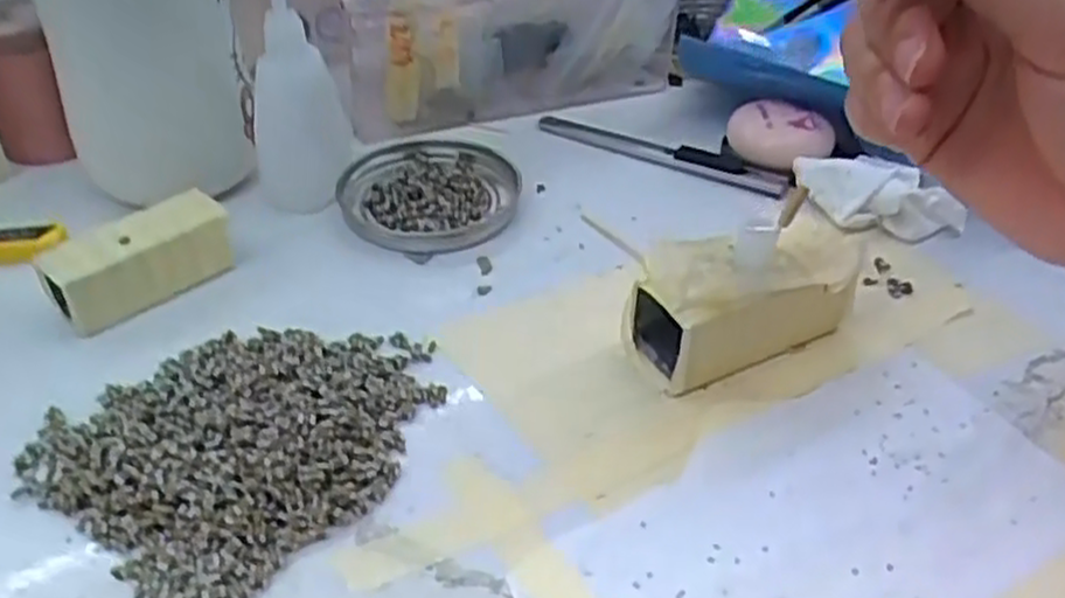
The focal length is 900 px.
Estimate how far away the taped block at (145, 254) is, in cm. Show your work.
Endpoints: (46, 295), (227, 211)
True span ≈ 7.5 cm
Span in the image = sqrt((227 - 46)^2 + (295 - 211)^2) = 200 px
Distance = focal length * true span / span in the image = 900 * 7.5 / 200 = 33.8 cm
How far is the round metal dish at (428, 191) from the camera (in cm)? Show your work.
Endpoints: (343, 218), (520, 174)
True span ≈ 8.1 cm
Span in the image = sqrt((520 - 343)^2 + (218 - 174)^2) = 182 px
Distance = focal length * true span / span in the image = 900 * 8.1 / 182 = 40.1 cm
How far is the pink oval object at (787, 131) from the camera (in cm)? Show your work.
Endpoints: (726, 125), (834, 148)
True span ≈ 5.2 cm
Span in the image = sqrt((834 - 726)^2 + (148 - 125)^2) = 110 px
Distance = focal length * true span / span in the image = 900 * 5.2 / 110 = 42.5 cm
